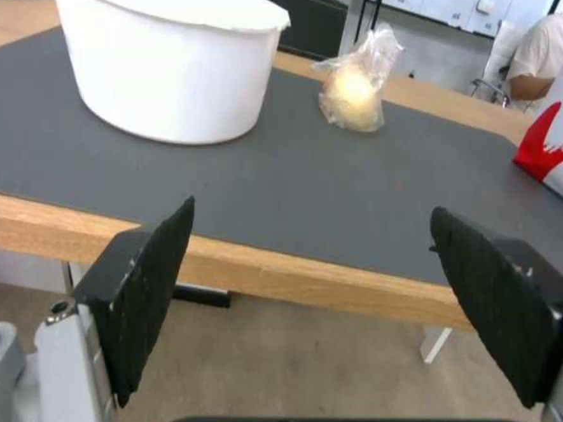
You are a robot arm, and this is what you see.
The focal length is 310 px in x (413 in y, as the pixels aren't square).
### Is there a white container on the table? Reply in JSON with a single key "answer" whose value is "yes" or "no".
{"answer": "yes"}

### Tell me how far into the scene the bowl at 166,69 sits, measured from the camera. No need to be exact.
0.25m

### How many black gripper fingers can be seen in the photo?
Two

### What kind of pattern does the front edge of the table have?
It has a light brown wood-grain pattern.

